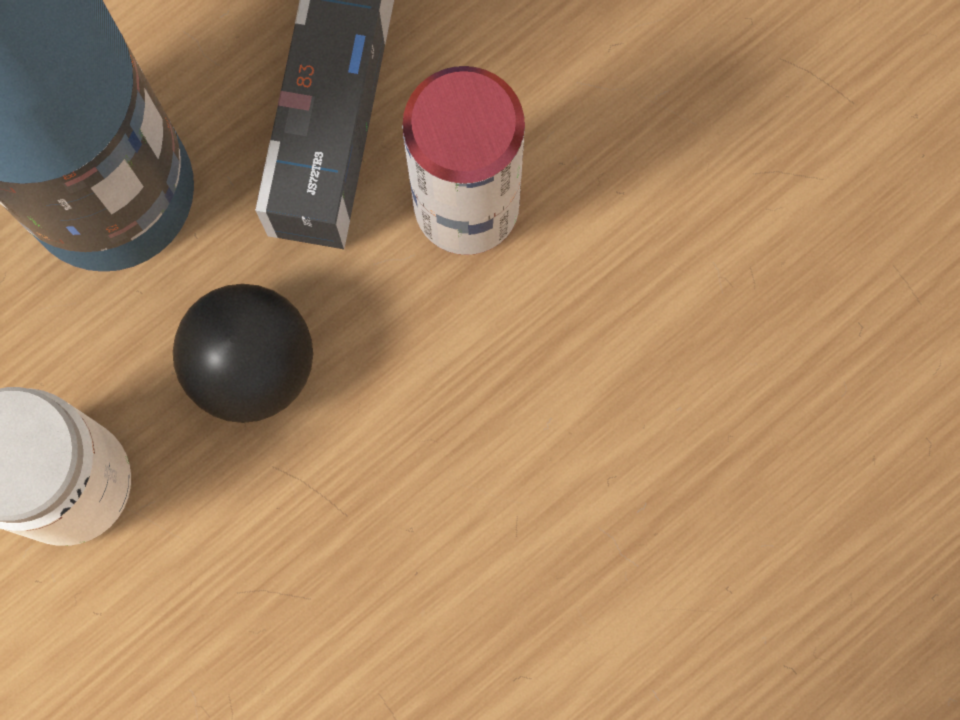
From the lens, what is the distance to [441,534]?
843 mm

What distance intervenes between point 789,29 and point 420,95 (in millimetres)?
243

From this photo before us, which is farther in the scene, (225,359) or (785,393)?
(785,393)

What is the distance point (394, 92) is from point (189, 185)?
4.54 inches

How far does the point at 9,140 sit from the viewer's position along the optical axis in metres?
0.66

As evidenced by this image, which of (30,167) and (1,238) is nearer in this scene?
(30,167)

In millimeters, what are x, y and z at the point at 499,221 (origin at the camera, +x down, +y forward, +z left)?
(-66, 823, -9)

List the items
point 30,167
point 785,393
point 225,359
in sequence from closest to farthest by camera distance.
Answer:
1. point 30,167
2. point 225,359
3. point 785,393

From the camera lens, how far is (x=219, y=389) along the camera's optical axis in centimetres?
79.8

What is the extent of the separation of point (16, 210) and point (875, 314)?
418 mm

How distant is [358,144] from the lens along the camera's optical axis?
852 millimetres

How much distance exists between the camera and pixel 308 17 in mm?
840

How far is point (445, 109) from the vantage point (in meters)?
0.74

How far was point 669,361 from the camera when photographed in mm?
858

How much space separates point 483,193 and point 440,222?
0.06 m

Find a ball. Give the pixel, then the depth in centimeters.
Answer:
(242, 353), 79.2 centimeters

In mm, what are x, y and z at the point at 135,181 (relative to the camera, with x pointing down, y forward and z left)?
(-80, 773, 155)

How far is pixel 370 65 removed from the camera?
845 millimetres
